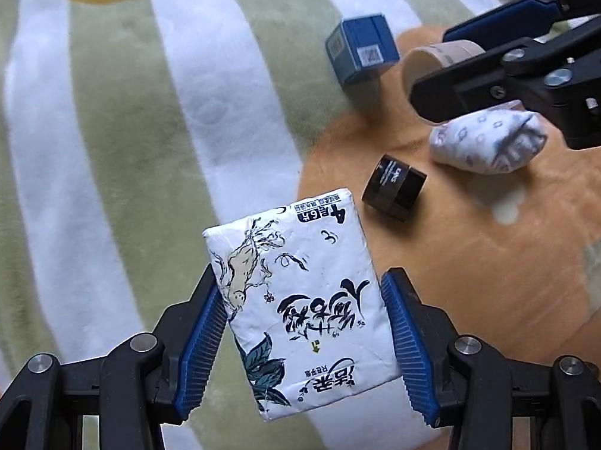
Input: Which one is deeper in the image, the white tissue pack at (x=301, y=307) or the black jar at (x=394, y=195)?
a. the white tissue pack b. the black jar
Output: b
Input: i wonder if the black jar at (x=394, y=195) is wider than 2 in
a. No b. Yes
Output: a
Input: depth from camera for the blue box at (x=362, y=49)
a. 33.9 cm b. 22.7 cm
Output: b
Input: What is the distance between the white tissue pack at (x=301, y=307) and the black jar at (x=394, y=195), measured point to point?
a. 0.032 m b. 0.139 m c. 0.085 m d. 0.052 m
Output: b
